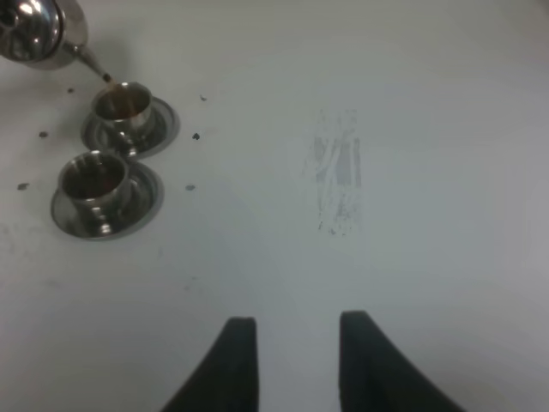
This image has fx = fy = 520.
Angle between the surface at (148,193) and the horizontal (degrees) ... 23°
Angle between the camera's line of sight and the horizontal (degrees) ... 50°
